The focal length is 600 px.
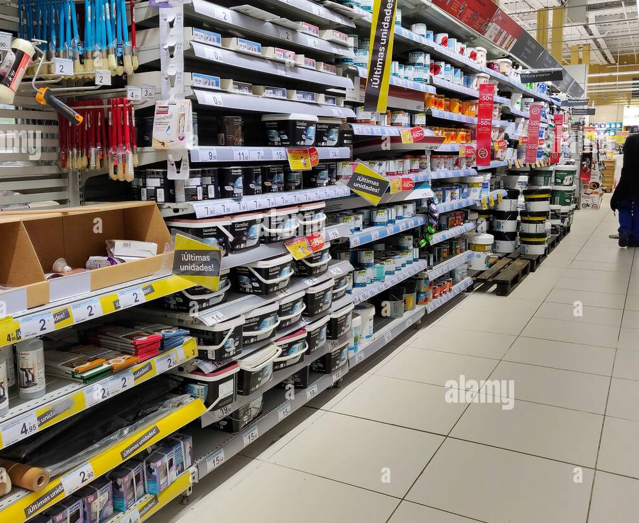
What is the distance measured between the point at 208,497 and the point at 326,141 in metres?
1.97

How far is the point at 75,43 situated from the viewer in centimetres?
219

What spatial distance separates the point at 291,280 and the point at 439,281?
9.17ft

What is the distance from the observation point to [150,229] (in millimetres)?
2437

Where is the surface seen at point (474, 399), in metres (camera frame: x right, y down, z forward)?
(0.92, 0.81, 3.61)

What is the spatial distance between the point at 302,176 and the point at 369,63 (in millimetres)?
959

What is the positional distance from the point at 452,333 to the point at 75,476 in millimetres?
3596

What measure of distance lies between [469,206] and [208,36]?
14.8ft

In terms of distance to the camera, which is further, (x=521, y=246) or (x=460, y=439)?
(x=521, y=246)

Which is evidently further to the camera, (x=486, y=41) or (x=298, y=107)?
(x=486, y=41)

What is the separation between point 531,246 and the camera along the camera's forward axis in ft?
26.5

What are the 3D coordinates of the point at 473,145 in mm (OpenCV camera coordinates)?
(1567, -1183, 6194)

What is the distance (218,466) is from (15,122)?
1.72 m

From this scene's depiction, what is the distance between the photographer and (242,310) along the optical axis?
2.69 metres

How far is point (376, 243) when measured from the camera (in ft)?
16.1

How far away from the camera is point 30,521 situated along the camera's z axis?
185 cm

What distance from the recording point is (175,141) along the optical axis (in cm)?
226

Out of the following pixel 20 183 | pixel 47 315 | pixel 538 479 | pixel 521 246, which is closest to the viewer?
pixel 47 315

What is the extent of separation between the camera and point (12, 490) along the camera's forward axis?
1734 mm

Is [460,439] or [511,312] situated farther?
[511,312]

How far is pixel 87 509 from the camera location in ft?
6.65

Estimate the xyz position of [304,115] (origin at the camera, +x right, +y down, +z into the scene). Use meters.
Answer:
(-0.08, -0.75, 3.09)

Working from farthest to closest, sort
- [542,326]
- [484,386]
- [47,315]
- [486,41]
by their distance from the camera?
[486,41] > [542,326] > [484,386] > [47,315]
